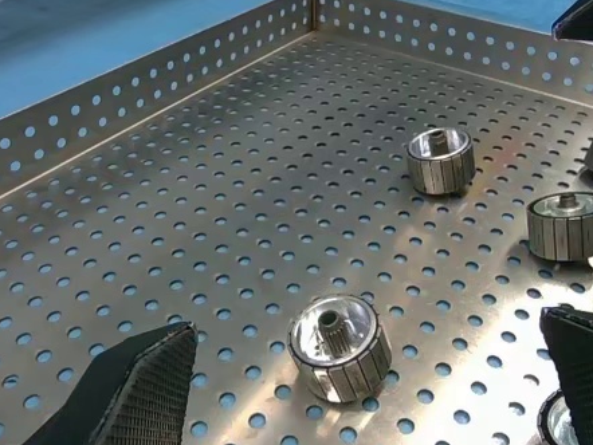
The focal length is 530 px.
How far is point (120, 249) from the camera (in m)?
0.28
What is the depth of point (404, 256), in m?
0.27
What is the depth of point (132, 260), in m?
0.28
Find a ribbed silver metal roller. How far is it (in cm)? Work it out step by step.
Pixel: (336, 339)
Endpoints: (319, 297), (360, 398)
Apparent span = sqrt((360 - 319)^2 + (398 - 297)^2) = 109 px
Physical span ≈ 4.4 cm
Distance = focal length * physical span / apparent span = 530 * 4.4 / 109 = 21.4 cm
